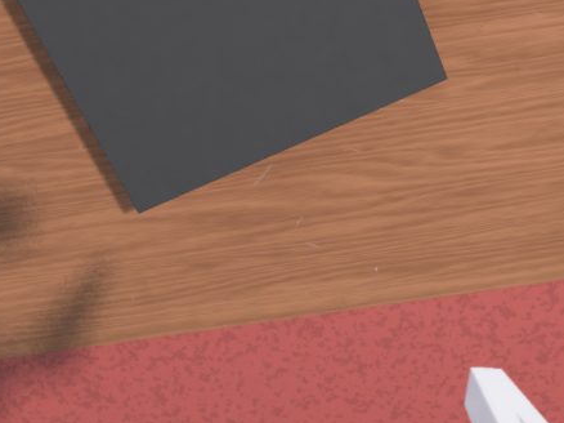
lateral gap from the fingertips to point 419,137 (inches): right 4.3
point 147,245 lateral offset from jaws (inches): left 2.6
camera depth of the box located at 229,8 (inches): 13.7
axial distance tip to point 174,266 (inches): 13.2
